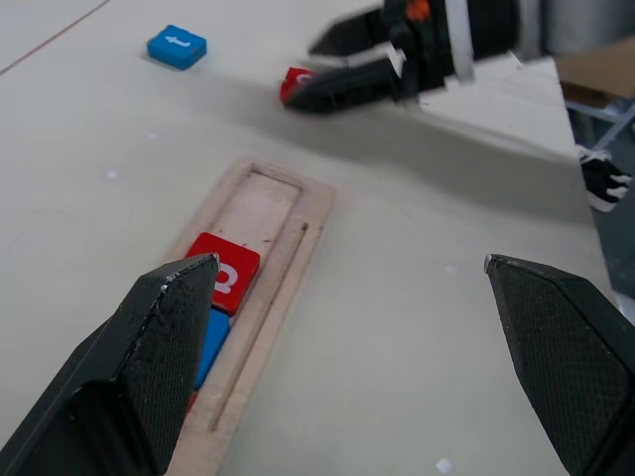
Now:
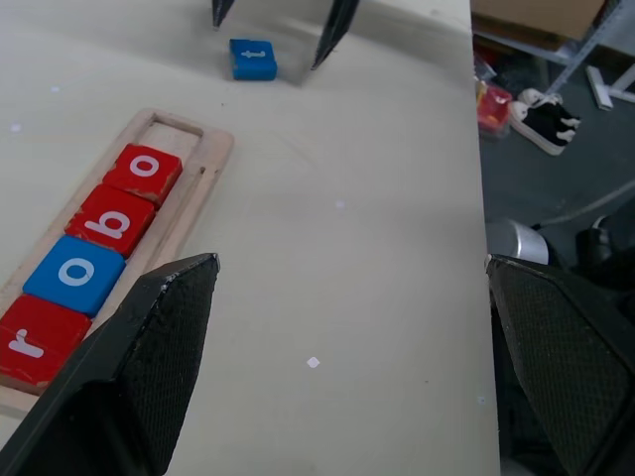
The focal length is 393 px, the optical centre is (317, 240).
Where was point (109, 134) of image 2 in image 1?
[207, 183]
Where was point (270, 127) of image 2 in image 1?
[371, 182]
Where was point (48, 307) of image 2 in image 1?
hidden
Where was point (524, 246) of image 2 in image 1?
hidden
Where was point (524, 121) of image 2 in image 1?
hidden
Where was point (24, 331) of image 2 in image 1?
hidden
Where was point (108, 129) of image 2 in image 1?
[206, 178]
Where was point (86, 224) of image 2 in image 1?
hidden
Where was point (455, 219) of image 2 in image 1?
hidden
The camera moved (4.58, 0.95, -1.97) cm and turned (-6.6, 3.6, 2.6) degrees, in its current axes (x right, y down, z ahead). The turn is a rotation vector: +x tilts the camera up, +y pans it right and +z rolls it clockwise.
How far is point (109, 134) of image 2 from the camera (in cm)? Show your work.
Match in image 1: (207, 183)
Lens distortion: small
Without the rotation = (207, 183) rotated by (6.6, -3.6, -2.6) degrees = (173, 140)
Shift in x = 173 − 109 = 64 px
Pixels from centre = 173 − 317 = -144 px
Depth = (focal length × move right − pixels from centre × move ahead) ÷ shift = (393 × 4.58 − (-144) × (-1.97)) ÷ 64 = (1799.94 − 283.68) ÷ 64 = 1516.26 ÷ 64 = 23.7 cm
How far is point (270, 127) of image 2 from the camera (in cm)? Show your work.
Match in image 1: (371, 182)
Lens distortion: small
Without the rotation = (371, 182) rotated by (6.6, -3.6, -2.6) degrees = (343, 133)
Shift in x = 343 − 270 = 73 px
Pixels from centre = 343 − 317 = 26 px
Depth = (focal length × move right − pixels from centre × move ahead) ÷ shift = (393 × 4.58 − 26 × (-1.97)) ÷ 73 = (1799.94 − (-51.22)) ÷ 73 = 1851.16 ÷ 73 = 25.4 cm
